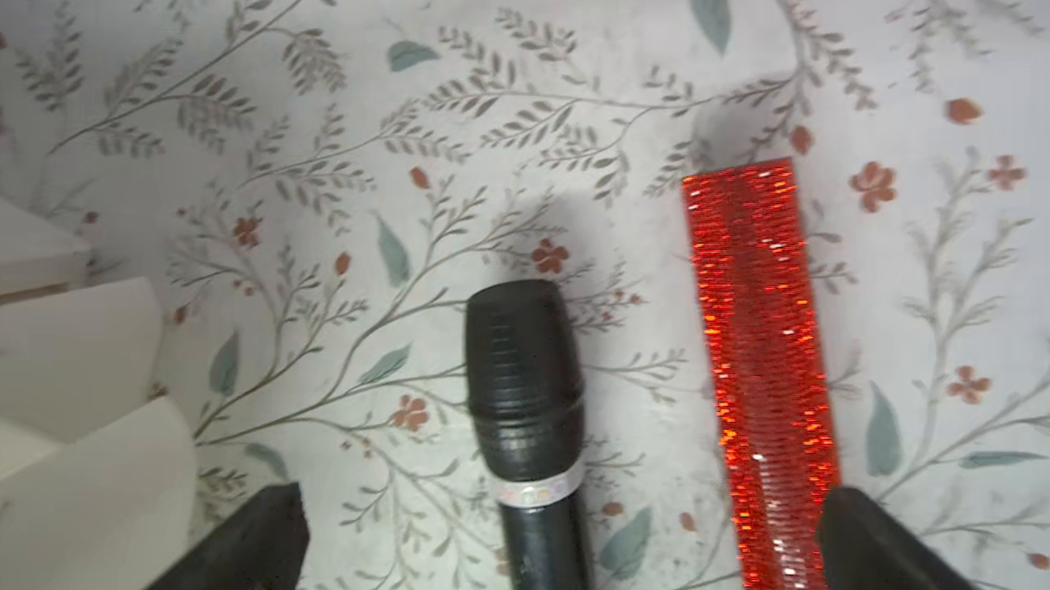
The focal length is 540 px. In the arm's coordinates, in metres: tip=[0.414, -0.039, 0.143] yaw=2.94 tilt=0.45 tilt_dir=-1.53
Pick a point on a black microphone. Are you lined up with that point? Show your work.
Black microphone: pixel (523, 377)
Going straight down, the gripper lands at: (601, 336)
Gap right in the picture ≈ -0.024 m
Gap up in the picture ≈ -0.005 m
Picture right, in the arm's axes = (cos(yaw), sin(yaw)) = (cos(2.94), sin(2.94)) = (-0.980, 0.200)
Picture up, in the arm's axes = (-sin(yaw), cos(yaw)) = (-0.200, -0.980)
Move = gap right × picture right + gap up × picture up = -0.024 × (-0.980, 0.200) + (-0.005) × (-0.200, -0.980) = (0.025, 0.000) m
New position = tip + move = (0.414, -0.039) + (0.025, 0.000) = (0.439, -0.039) m
Length of the move = √(0.025² + 0.000²) = 0.025 m
Lined up (within 0.02 m)? 0.025 ≥ 0.02, so no
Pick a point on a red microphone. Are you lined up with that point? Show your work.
Red microphone: pixel (757, 327)
Going straight down, the gripper lands at: (601, 336)
Gap right in the picture ≈ 0.056 m
Gap up in the picture ≈ 0.011 m
Picture right, in the arm's axes = (cos(yaw), sin(yaw)) = (cos(2.94), sin(2.94)) = (-0.980, 0.200)
Picture up, in the arm's axes = (-sin(yaw), cos(yaw)) = (-0.200, -0.980)
Move = gap right × picture right + gap up × picture up = 0.056 × (-0.980, 0.200) + 0.011 × (-0.200, -0.980) = (-0.057, 0.000) m
New position = tip + move = (0.414, -0.039) + (-0.057, 0.000) = (0.357, -0.039) m
Length of the move = √((-0.057)² + 0.000²) = 0.057 m
Lined up (within 0.02 m)? 0.057 ≥ 0.02, so no
